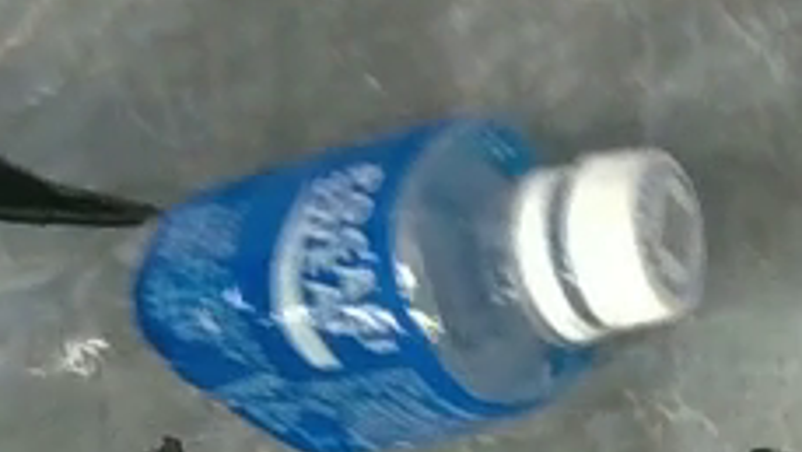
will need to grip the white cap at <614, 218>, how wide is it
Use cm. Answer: 3.2cm
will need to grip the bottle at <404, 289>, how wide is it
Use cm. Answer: 5.3cm
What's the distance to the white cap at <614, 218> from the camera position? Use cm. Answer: 22.5cm
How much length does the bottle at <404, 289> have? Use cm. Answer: 10.6cm
